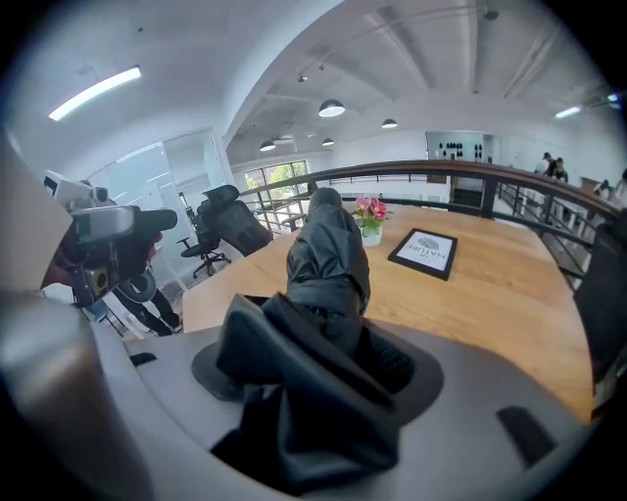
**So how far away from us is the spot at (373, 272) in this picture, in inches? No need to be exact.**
It's 13 inches away.

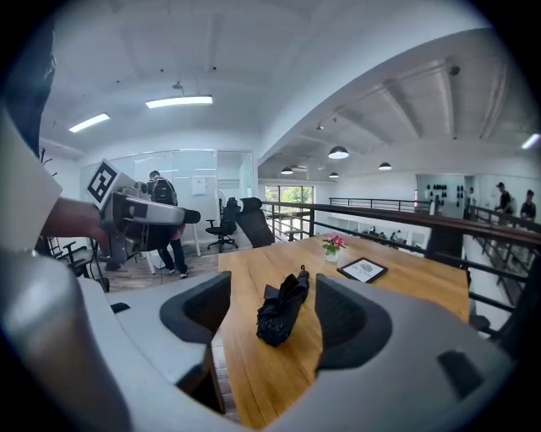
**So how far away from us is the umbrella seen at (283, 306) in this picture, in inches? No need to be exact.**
It's 10 inches away.

